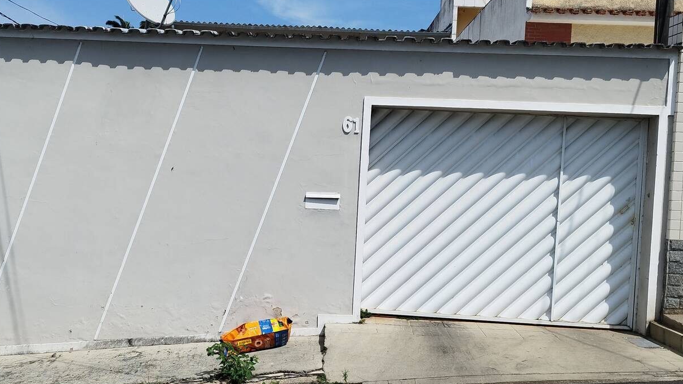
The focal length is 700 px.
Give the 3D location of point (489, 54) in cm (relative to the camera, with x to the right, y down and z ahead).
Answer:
(160, -149, 771)

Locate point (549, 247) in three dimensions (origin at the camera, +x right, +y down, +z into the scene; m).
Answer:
(2.33, 0.63, 8.03)

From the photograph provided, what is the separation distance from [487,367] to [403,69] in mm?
3266

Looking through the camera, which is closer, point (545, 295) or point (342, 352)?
point (342, 352)

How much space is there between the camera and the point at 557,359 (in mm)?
6798

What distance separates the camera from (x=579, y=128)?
8020 millimetres

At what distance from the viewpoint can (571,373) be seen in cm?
642

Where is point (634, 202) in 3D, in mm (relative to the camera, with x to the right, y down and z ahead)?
(3260, 124, 8016)

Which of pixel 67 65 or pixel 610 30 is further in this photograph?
pixel 610 30

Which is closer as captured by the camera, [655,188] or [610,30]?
[655,188]

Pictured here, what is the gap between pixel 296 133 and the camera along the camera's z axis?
770 centimetres

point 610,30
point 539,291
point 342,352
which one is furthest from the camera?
point 610,30

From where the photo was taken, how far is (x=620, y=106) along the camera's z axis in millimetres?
7761

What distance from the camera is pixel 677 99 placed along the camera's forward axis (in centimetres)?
774

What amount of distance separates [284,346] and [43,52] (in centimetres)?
420

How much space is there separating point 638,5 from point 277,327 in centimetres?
1255

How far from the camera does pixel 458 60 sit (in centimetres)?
773

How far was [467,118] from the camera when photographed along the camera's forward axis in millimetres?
8001

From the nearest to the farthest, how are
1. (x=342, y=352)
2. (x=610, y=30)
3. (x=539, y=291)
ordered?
1. (x=342, y=352)
2. (x=539, y=291)
3. (x=610, y=30)

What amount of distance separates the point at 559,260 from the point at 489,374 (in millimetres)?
2155

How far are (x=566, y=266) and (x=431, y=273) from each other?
1499 millimetres

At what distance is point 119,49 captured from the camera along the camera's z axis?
25.1 ft

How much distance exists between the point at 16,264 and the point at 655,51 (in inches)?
291
